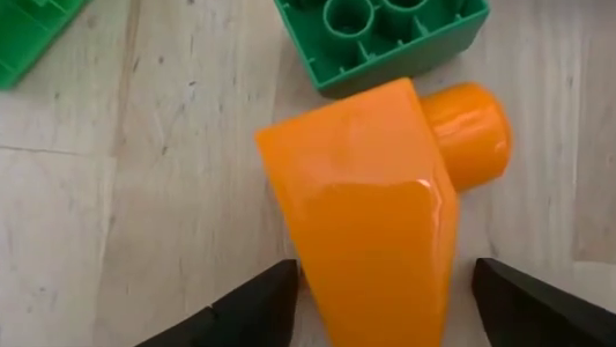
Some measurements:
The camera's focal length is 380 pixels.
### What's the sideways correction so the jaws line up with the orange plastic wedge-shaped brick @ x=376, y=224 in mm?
5 millimetres to the left.

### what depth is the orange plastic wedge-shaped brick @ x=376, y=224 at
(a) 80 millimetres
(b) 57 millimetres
a

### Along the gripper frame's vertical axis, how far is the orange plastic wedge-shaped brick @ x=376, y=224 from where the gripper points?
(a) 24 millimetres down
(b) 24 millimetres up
b

